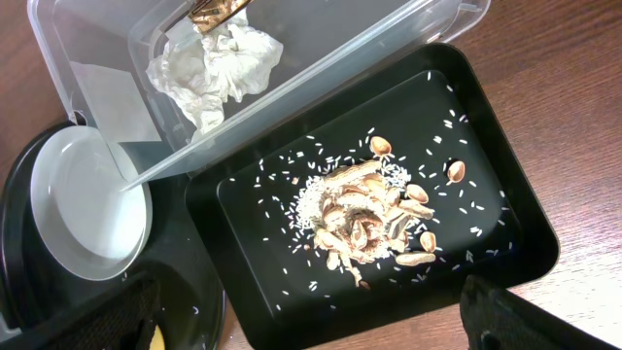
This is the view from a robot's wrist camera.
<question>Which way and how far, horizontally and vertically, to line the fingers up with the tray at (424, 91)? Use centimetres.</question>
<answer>right by 9.9 centimetres; up by 2.3 centimetres</answer>
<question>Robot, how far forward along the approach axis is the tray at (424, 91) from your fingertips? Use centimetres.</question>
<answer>around 20.5 centimetres</answer>
